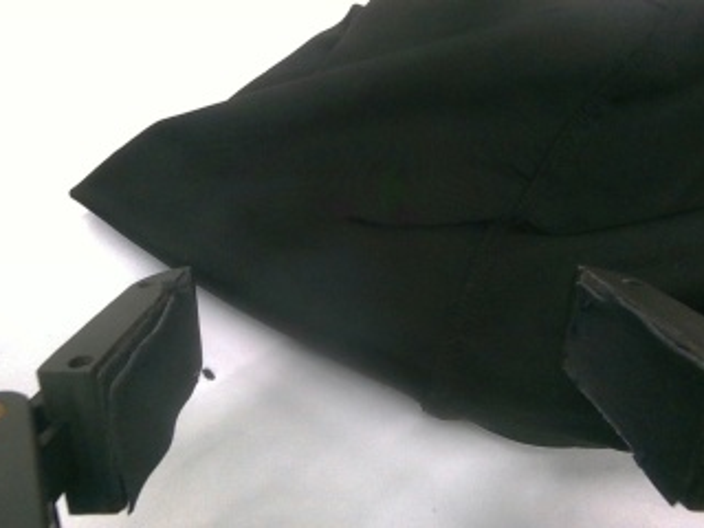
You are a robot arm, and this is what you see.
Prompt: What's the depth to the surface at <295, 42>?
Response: 20.1 cm

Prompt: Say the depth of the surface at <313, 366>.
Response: 12.8 cm

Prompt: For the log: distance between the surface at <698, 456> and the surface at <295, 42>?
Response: 19.4 cm

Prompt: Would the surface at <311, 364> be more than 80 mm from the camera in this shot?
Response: yes

